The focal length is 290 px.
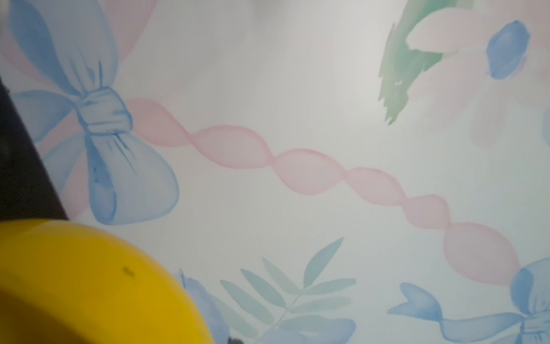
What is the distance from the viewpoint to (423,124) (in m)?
0.223

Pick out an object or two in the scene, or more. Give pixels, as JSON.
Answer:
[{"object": "yellow bowl", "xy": [24, 335]}]

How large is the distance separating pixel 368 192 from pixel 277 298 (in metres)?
0.106

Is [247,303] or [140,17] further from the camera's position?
[247,303]

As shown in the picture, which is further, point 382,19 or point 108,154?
point 382,19

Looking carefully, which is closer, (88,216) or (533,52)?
(88,216)

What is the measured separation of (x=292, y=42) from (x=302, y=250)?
138 mm

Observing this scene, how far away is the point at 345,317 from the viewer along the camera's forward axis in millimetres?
265

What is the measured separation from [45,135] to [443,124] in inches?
10.21

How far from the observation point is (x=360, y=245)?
244 millimetres

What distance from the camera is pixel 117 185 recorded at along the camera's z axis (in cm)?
17.8

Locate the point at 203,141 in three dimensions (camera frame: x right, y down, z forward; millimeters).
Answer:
(-47, -19, 185)

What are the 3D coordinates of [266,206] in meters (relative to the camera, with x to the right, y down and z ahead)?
(-0.008, 0.024, 0.212)

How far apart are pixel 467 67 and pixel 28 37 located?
263mm

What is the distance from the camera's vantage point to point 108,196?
0.178 meters

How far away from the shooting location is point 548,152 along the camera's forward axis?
0.838ft

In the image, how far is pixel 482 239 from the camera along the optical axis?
270mm

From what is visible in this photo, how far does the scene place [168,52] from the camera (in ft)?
0.539
